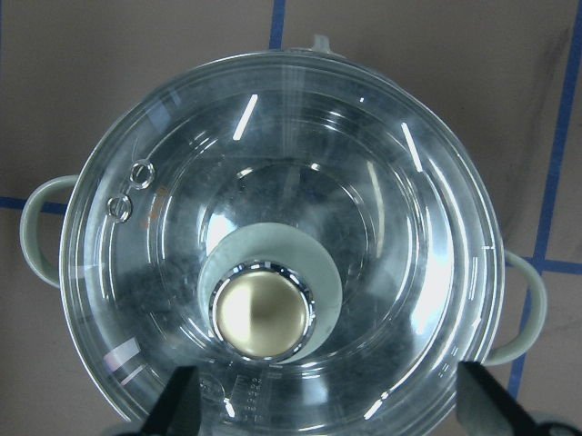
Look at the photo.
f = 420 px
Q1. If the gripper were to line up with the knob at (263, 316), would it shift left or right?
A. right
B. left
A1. B.

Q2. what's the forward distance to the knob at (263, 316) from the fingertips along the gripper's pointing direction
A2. 0.011 m

